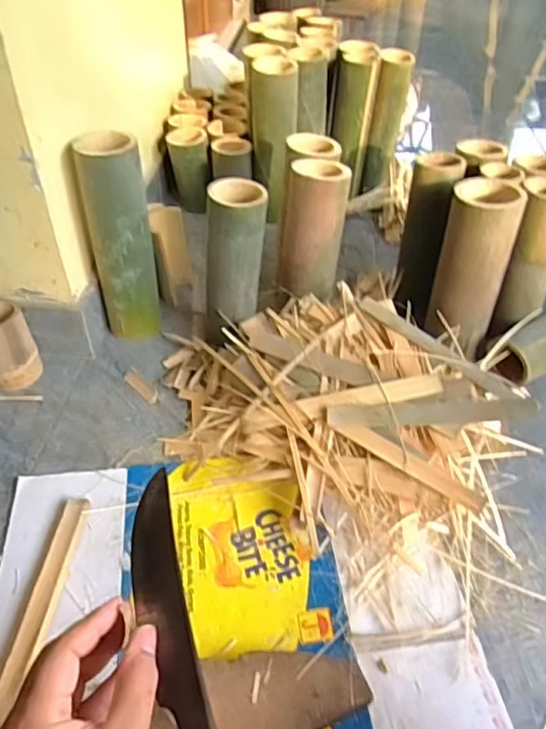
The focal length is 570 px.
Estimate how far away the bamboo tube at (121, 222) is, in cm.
90.7
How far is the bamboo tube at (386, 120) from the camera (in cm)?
124.4
